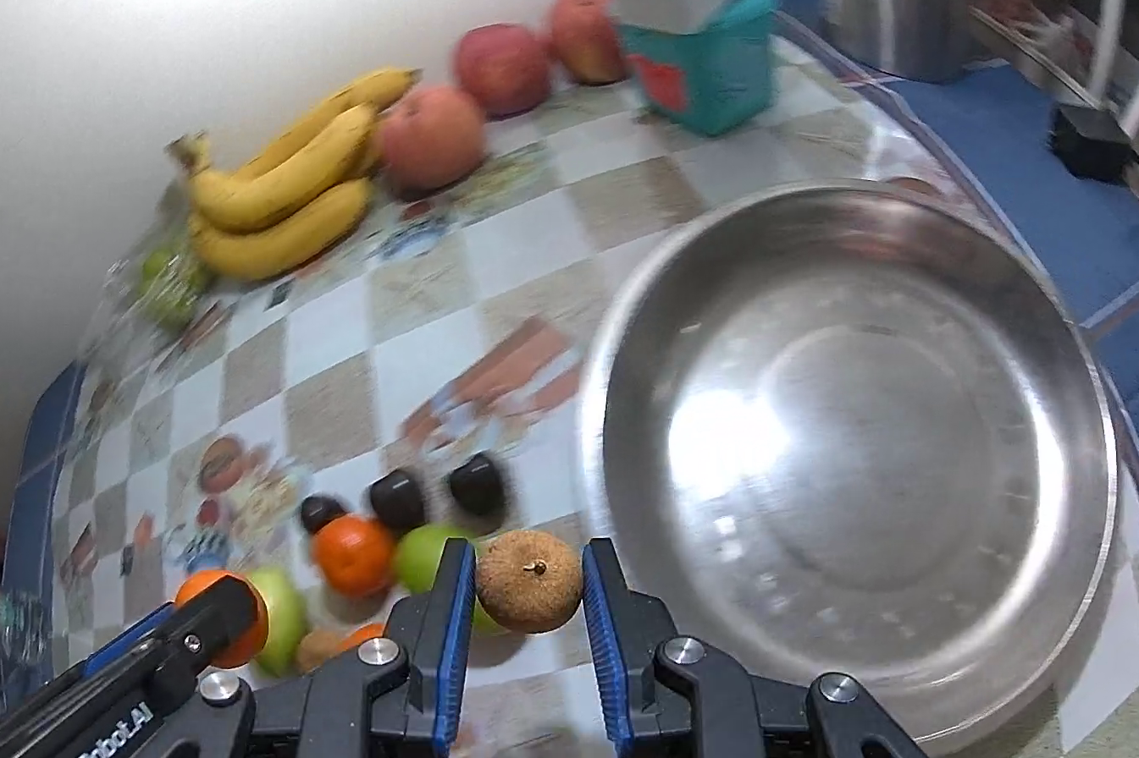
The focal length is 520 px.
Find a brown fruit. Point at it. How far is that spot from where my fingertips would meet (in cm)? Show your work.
Where the fingertips would meet: pixel (526, 564), depth: about 12.9 cm
Brown fruit: pixel (527, 570), depth: about 11.1 cm
Forward = object depth - fingertip depth = 11.1 - 12.9 = -1.8 cm
Right of the fingertips: about 0.0 cm
Down from the fingertips: about -0.4 cm
Straight-line distance = sqrt(forward^2 + right^2 + down^2) = sqrt((-1.8)^2 + 0.0^2 + (-0.4)^2) = 1.8 cm
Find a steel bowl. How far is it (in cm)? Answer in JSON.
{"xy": [847, 429], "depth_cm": 17.8}
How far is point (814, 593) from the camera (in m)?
0.160
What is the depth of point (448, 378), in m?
0.252
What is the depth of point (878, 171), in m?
0.212
